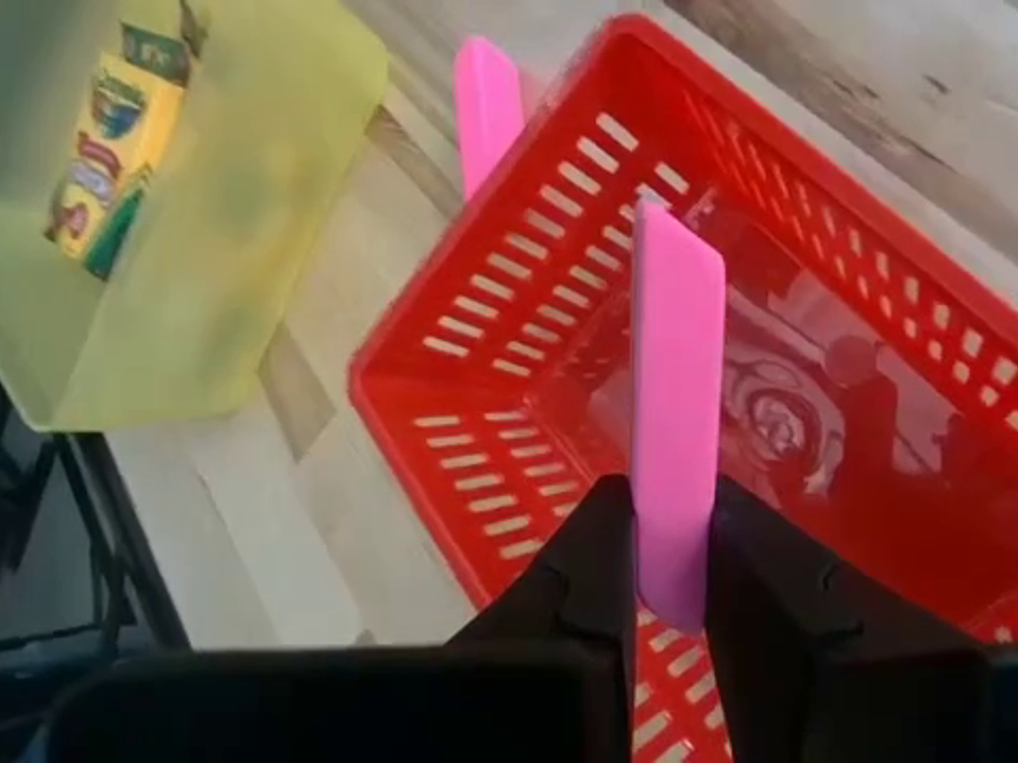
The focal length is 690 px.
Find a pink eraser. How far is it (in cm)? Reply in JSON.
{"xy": [675, 382], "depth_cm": 8.8}
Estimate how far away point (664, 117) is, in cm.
16.5
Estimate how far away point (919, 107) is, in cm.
16.9
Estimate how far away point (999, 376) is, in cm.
12.1
